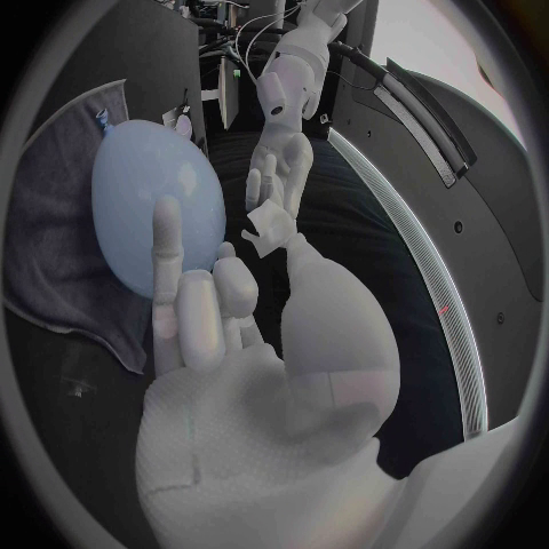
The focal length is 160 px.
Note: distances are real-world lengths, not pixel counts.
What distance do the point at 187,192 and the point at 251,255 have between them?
0.702 meters

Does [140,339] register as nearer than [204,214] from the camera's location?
No

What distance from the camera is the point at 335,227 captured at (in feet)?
3.383

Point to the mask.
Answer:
[265, 224]

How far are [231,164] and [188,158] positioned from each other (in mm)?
1491

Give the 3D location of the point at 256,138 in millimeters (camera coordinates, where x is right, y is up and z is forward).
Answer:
(-185, 1471, 1779)

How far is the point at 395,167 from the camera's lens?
107.9 centimetres

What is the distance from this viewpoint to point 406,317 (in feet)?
2.454

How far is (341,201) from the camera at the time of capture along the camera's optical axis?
118.8 centimetres

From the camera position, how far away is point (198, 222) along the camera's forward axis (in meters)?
0.144

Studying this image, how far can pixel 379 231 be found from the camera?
3.552ft

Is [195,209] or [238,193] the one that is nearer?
[195,209]

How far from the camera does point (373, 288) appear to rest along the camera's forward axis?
0.824m

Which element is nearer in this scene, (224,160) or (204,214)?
(204,214)

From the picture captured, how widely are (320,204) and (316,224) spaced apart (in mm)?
225

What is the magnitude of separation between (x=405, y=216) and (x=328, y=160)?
1.020m

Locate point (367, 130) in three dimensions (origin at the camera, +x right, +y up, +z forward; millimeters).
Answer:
(1184, 1398, 1340)

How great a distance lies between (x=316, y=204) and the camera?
1124mm
